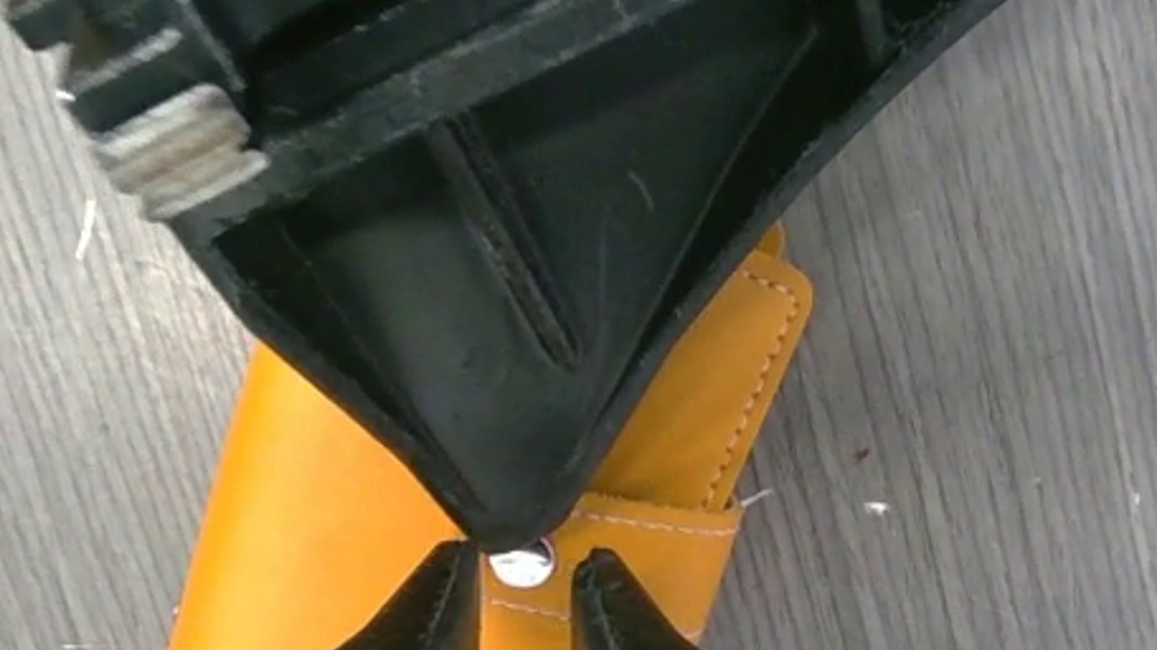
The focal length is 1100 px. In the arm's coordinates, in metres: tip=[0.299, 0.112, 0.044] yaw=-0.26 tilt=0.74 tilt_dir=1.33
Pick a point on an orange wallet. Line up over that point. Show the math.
Orange wallet: pixel (326, 524)
Where the gripper would land: (525, 519)
Offset right in the image ~ -0.029 m
Offset up in the image ~ 0.004 m
Image right, in the arm's axes = (cos(yaw), sin(yaw)) = (cos(-0.26), sin(-0.26)) = (0.966, -0.257)
Image up, in the arm's axes = (-sin(yaw), cos(yaw)) = (0.257, 0.966)
Move = offset right * image right + offset up * image up = -0.029 * (0.966, -0.257) + 0.004 * (0.257, 0.966) = (-0.027, 0.011) m
Target = tip + move = (0.299, 0.112) + (-0.027, 0.011) = (0.272, 0.123) m
Length of the move = sqrt((-0.027)**2 + 0.011**2) = 0.029 m
Lined up already (within 0.02 m)? 0.029 >= 0.02, so no
